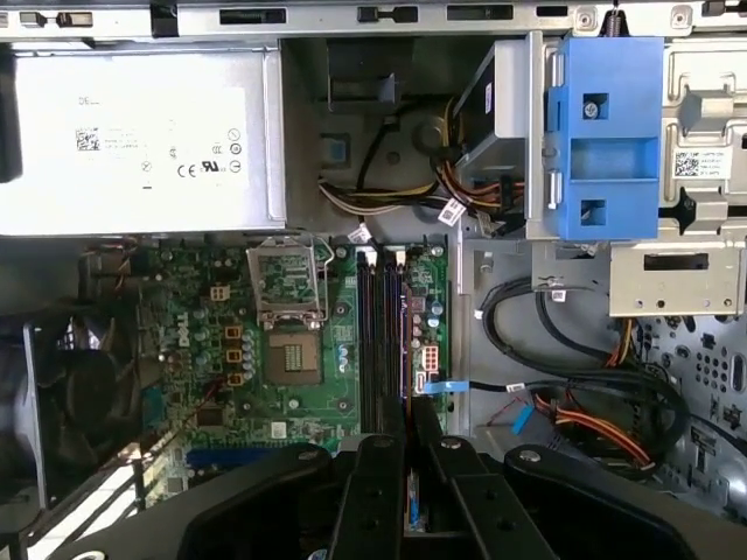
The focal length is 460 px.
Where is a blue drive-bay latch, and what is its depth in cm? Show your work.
Position in the image: (605, 105)
Edges: (601, 239), (606, 37)
Span in pixels = sqrt((606 - 601)^2 + (239 - 37)^2) = 202 px
Physical span ≈ 8.1 cm
Distance = focal length * physical span / span in pixels = 460 * 8.1 / 202 = 18.4 cm
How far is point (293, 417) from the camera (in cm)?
36.1
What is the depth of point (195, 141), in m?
0.200
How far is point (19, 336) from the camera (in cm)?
21.8
